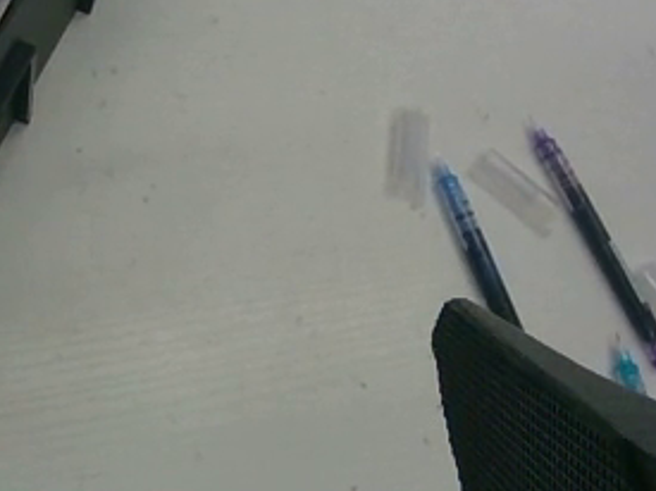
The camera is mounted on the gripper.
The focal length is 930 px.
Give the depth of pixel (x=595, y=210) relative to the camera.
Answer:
About 43.2 cm
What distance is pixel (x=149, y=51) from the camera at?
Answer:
About 39.1 cm
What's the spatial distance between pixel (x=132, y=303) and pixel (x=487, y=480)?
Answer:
About 25.0 cm
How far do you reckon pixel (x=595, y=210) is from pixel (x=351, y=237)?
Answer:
About 11.4 cm
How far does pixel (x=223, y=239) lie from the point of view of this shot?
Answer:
About 37.8 cm
